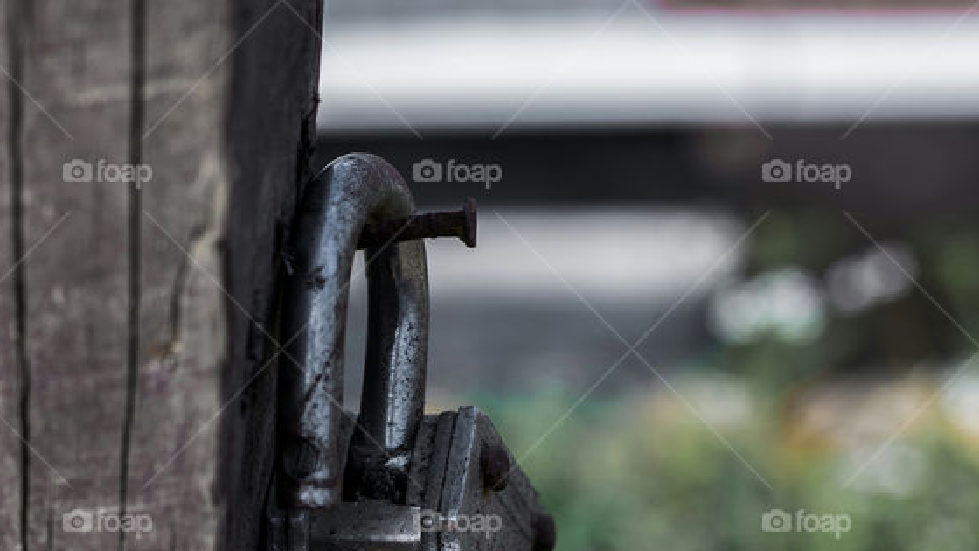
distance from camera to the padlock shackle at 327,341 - 34.0 centimetres.
